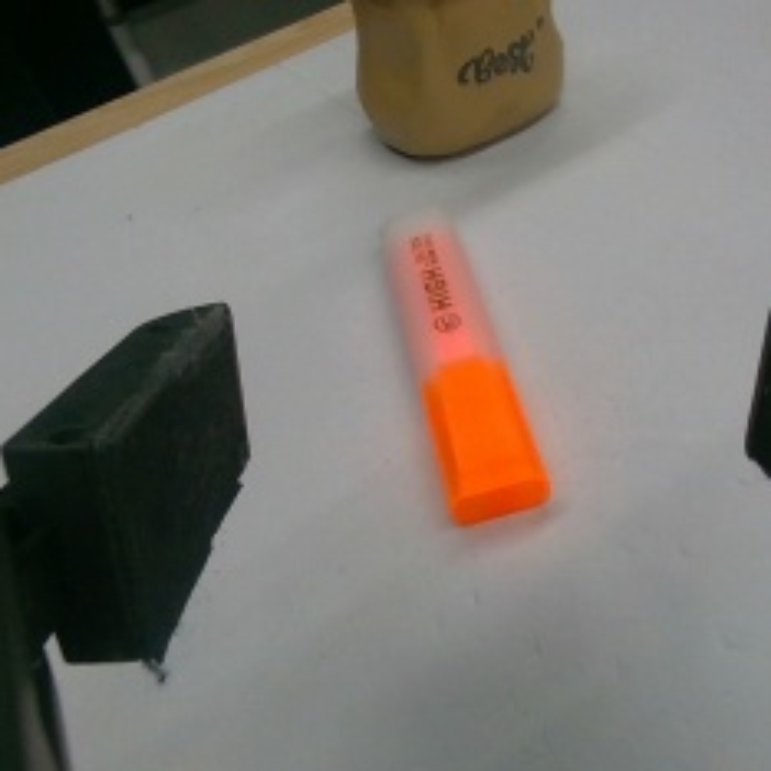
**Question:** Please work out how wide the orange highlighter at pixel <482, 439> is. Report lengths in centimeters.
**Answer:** 2.2 cm

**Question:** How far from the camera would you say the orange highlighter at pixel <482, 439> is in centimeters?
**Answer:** 17.2 cm

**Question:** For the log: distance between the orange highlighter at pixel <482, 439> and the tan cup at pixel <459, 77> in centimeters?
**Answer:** 15.6 cm

